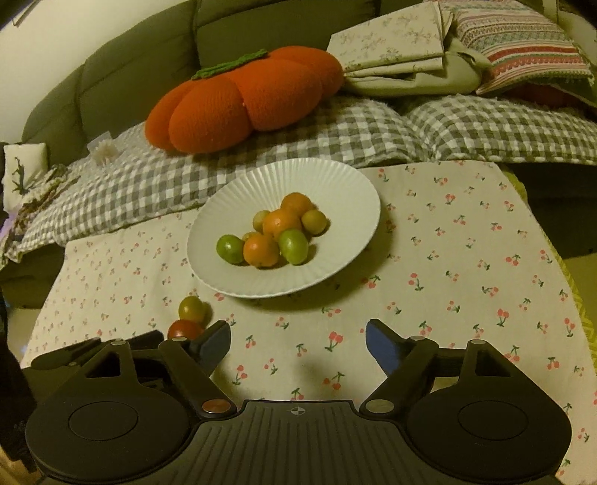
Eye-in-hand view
1. Give me the range from the camera to the spot at pixel [170, 158].
About 42.3 cm
2. the depth at the spot at pixel [297, 108]?
About 34.8 cm
3. Length of the straight line joining the spot at pixel [410, 359] and the spot at pixel [88, 206]?
About 59.6 cm
4. Find the depth of the spot at pixel [249, 235].
About 29.2 cm
